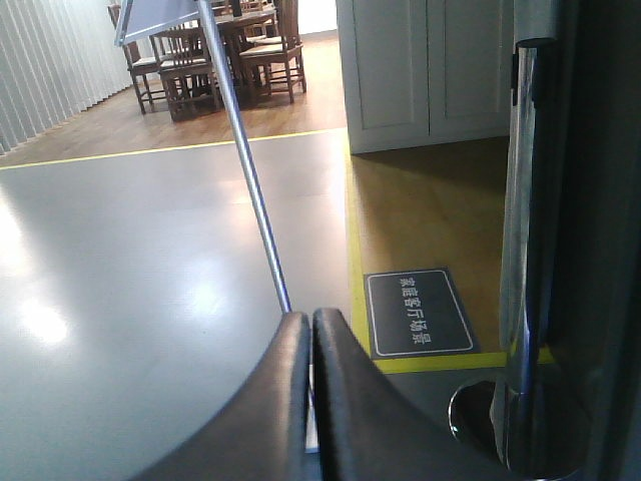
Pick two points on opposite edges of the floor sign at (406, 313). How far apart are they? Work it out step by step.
True size ~ 28.9 cm
Edges: (368, 317), (461, 309)
Size in pixels = sqrt((461 - 368)**2 + (317 - 309)**2) = 93 px
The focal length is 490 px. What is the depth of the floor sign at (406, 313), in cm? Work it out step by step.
Distance from the camera = focal length * true size / size in pixels = 490 * 28.9 / 93 = 152.3 cm
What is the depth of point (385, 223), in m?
2.125
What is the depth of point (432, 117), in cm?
285.6
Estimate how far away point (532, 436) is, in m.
1.062
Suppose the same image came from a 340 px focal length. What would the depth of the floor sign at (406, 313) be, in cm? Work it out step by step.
Distance from the camera = focal length * true size / size in pixels = 340 * 28.9 / 93 = 105.7 cm
